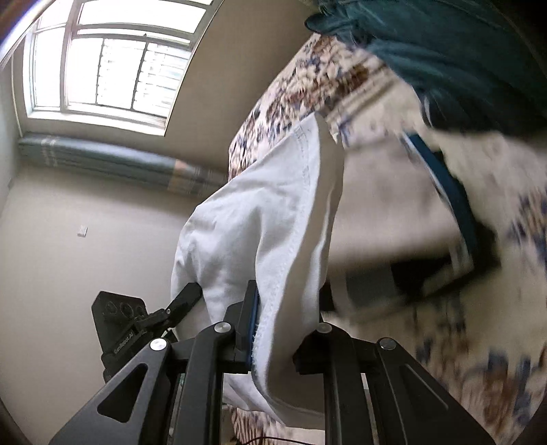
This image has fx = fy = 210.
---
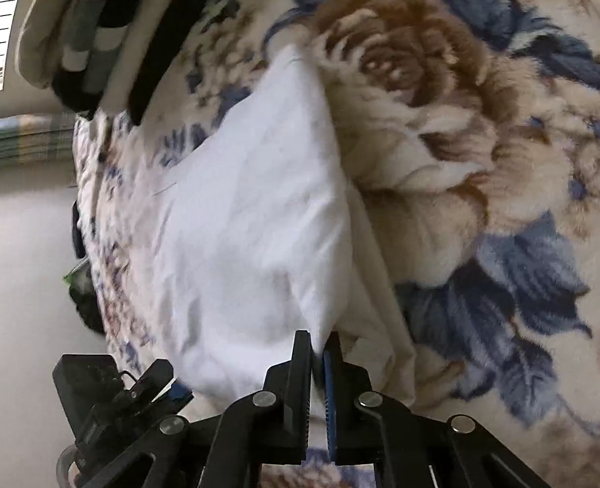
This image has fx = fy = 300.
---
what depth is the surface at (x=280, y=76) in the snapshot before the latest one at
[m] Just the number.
0.782

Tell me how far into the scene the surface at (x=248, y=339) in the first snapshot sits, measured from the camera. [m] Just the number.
0.076

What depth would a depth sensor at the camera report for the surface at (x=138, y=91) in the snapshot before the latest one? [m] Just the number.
1.081

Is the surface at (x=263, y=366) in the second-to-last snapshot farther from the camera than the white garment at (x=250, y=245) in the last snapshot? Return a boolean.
false

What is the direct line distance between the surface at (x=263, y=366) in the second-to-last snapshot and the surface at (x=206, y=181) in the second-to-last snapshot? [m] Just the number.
1.752

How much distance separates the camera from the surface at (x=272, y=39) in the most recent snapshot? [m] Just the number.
0.201

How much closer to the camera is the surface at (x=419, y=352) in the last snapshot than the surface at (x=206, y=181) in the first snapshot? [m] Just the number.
1.509

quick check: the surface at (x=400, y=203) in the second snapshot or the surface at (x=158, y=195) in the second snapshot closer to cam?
surface at (x=400, y=203) in the second snapshot

